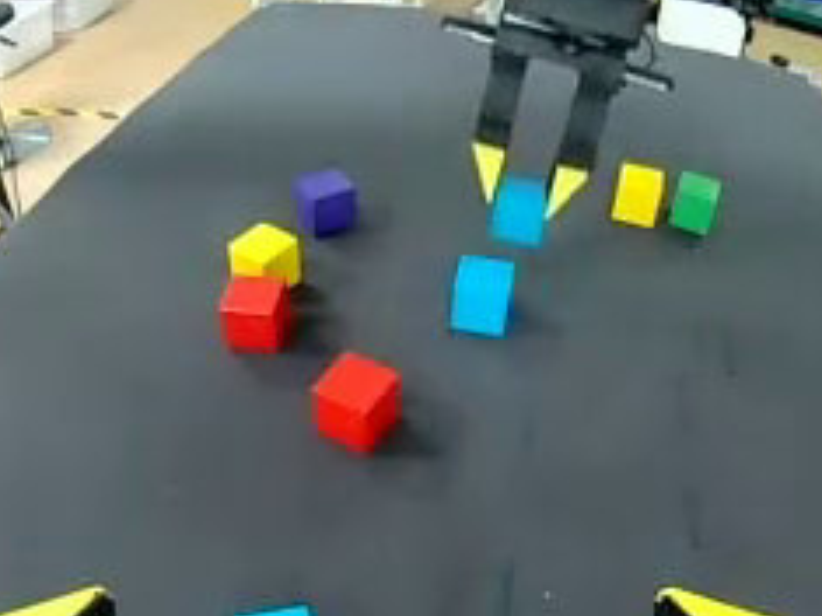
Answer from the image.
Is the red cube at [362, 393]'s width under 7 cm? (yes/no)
yes
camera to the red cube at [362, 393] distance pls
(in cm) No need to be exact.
Somewhere near 34 cm.
